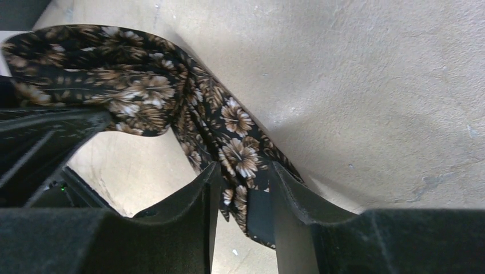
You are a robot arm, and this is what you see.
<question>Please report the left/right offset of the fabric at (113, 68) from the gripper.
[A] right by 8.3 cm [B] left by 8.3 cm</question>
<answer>B</answer>
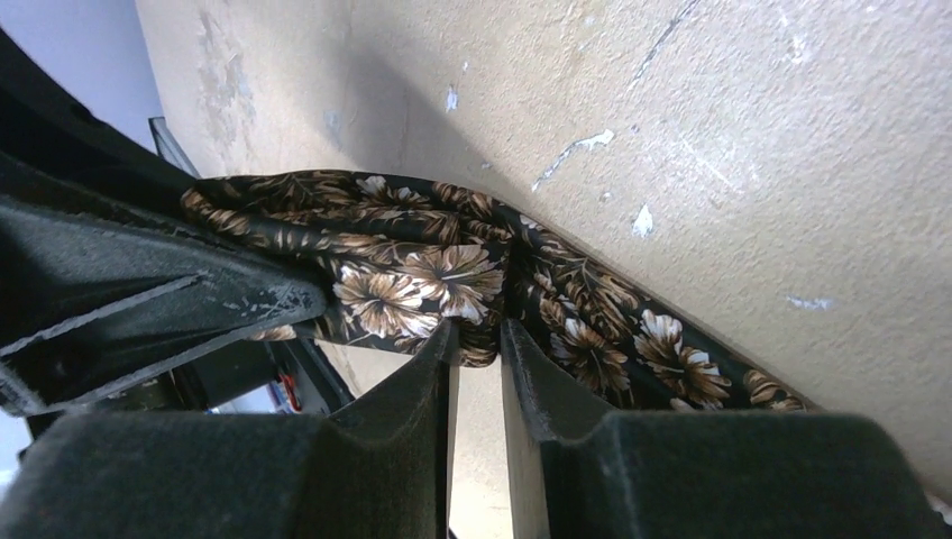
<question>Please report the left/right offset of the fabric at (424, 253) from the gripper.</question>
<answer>Left by 1.5 cm.</answer>
